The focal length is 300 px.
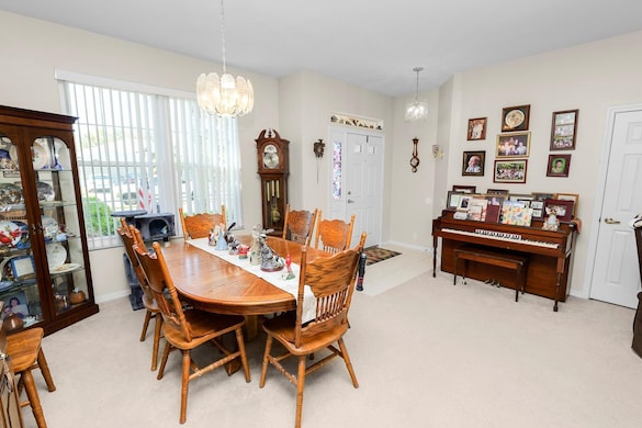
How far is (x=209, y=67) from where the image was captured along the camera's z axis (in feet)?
11.9

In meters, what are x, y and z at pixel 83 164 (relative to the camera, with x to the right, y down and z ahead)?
(-2.29, -0.49, 2.98)

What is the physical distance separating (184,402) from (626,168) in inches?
166

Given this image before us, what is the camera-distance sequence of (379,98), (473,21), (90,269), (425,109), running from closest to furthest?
1. (473,21)
2. (90,269)
3. (425,109)
4. (379,98)

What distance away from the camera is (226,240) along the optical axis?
2.55 meters

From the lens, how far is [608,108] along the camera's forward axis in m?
2.85

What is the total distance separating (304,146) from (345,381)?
2.90 m

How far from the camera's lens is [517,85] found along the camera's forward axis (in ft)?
11.2

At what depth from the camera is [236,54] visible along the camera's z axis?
337 cm

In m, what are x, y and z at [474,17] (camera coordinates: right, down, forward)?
(1.31, -1.68, 2.47)

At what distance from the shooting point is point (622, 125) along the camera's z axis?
9.19ft

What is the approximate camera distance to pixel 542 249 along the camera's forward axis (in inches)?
112

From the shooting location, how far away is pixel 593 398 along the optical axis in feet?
5.82

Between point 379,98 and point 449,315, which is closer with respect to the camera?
point 449,315

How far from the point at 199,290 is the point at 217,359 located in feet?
2.79

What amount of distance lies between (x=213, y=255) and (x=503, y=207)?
3059 mm

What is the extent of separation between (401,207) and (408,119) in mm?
1880

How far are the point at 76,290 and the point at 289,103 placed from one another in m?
3.15

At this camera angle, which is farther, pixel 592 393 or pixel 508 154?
pixel 508 154

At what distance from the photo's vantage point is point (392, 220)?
5455 mm

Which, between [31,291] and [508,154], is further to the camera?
[508,154]

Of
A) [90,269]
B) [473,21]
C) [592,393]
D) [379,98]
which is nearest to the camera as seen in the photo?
[592,393]

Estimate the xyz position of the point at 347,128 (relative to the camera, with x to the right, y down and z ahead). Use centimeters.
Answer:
(41, -130, 450)
